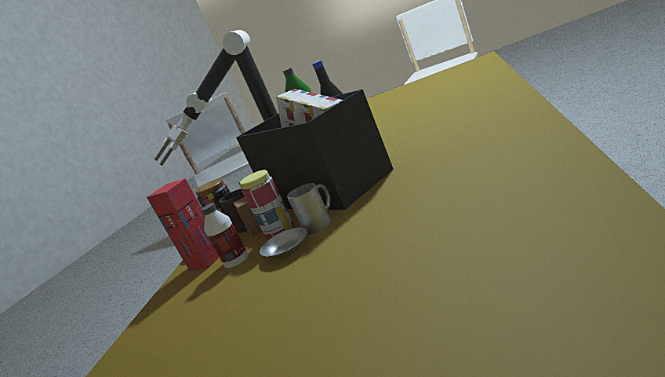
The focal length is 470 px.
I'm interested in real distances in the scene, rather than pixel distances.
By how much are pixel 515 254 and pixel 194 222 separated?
0.71 metres

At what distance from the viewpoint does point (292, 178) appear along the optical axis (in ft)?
3.84

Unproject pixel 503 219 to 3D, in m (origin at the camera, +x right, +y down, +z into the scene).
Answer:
(0.284, 0.051, 0.782)

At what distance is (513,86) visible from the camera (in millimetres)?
1455

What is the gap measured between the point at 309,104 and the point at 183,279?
50.3 centimetres

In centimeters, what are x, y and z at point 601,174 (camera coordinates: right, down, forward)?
(44.8, -2.3, 78.7)

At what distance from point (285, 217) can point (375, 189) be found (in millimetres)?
225

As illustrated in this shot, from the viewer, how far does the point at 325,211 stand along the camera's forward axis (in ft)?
3.42

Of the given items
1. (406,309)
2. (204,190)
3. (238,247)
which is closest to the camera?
(406,309)

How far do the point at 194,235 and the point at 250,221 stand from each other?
143mm

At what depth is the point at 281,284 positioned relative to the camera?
0.88 meters

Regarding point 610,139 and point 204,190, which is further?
point 610,139

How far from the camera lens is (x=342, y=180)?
1.09 meters

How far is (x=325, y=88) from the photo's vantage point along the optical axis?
1.40 m

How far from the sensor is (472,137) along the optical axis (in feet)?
3.92

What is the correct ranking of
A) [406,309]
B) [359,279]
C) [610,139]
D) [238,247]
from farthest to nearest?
[610,139] → [238,247] → [359,279] → [406,309]

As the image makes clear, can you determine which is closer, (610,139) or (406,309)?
(406,309)

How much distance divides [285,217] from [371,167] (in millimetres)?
246

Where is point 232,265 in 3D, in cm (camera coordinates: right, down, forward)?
(-22.3, 17.0, 105.2)

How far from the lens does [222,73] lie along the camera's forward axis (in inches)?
66.95

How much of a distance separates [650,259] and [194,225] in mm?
875

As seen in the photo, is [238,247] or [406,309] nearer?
[406,309]

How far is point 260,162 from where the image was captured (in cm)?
123.1
